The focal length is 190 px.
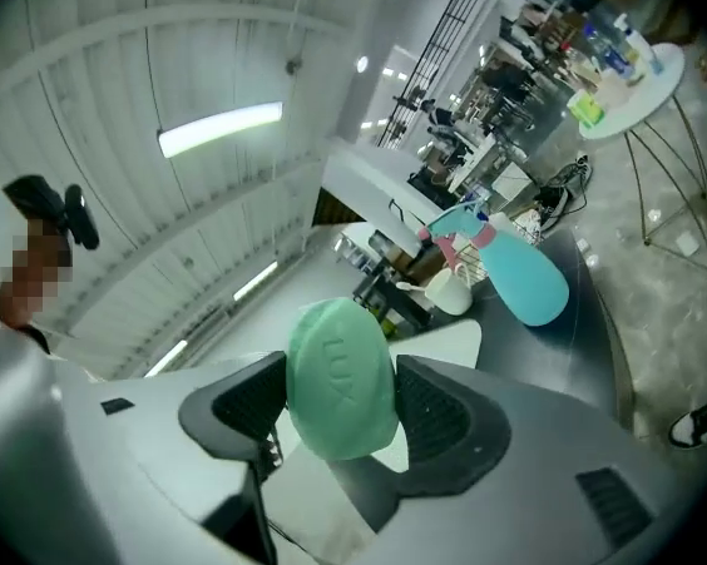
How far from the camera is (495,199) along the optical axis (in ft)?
6.014

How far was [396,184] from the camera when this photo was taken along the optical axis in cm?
225.4

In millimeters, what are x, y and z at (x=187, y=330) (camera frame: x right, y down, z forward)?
(-3360, 1067, 3041)

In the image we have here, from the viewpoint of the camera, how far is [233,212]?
2224 millimetres

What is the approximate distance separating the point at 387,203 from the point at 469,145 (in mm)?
1660

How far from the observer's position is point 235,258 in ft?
9.935

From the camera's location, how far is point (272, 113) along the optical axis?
4.115 ft

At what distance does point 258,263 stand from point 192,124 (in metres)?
2.892

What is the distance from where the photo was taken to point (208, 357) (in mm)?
3571

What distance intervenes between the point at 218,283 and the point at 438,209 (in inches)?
148.86

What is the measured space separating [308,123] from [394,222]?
2.085 m

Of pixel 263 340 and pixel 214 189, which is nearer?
pixel 214 189

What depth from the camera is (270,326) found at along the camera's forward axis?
432.7cm

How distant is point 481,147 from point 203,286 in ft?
14.293

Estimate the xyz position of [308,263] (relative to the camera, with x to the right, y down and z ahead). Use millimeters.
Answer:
(-1241, -517, 5139)

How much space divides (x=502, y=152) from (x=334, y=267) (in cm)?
457.0

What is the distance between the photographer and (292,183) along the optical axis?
9.421 ft

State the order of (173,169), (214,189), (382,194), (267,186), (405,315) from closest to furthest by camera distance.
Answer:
(405,315) < (173,169) < (214,189) < (267,186) < (382,194)

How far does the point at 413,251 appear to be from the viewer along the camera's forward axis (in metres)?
3.181

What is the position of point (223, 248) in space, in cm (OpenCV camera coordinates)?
(-206.0, -50.5, 257.6)

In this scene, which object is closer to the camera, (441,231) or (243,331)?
(441,231)

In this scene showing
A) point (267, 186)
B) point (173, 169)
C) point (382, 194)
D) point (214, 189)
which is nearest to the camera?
point (173, 169)

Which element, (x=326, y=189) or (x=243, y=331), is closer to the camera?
(x=326, y=189)
